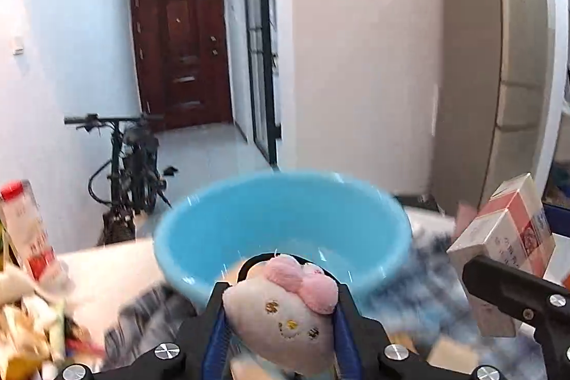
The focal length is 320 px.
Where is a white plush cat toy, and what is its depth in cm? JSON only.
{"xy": [280, 311], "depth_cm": 10.0}
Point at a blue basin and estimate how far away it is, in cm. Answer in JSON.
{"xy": [335, 220], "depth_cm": 47.5}
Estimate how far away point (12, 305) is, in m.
0.327
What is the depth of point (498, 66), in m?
1.198
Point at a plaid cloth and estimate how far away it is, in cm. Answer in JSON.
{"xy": [423, 302], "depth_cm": 39.1}
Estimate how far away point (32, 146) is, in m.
1.040
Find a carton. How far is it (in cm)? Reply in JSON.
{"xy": [509, 230], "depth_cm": 12.5}
